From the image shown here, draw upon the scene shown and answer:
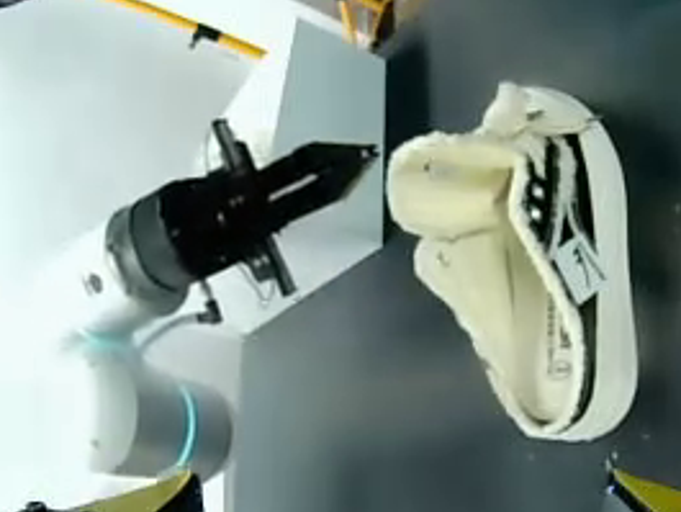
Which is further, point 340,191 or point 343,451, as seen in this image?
point 343,451

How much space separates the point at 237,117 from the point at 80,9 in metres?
1.595

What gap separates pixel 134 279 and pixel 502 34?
1.347ft

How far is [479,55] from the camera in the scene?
0.524 metres

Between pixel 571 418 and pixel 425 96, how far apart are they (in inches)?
16.52

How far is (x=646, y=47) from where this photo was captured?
13.29 inches

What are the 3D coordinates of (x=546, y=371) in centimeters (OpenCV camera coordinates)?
(12.6, 7.1, 31.1)

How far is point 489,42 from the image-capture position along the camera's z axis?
515mm

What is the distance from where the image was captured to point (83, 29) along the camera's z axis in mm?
1836

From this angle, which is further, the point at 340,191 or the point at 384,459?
the point at 384,459

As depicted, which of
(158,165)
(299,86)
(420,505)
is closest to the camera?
(420,505)

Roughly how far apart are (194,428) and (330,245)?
0.243 m

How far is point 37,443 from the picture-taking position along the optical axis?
1.345m

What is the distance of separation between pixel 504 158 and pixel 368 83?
40.6 cm

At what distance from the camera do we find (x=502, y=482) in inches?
13.82

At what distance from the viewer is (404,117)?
2.034 feet

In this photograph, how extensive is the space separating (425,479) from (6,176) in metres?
1.701

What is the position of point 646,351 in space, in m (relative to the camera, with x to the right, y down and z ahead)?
(0.182, 0.055, 0.284)

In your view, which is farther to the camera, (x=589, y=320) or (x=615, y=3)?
(x=615, y=3)

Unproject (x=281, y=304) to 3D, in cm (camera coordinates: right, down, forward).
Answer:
(-8.2, 6.6, 74.1)

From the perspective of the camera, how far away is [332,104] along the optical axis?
2.026 ft

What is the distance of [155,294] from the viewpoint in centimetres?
39.5

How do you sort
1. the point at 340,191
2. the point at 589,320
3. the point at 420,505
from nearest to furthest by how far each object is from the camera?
1. the point at 589,320
2. the point at 340,191
3. the point at 420,505
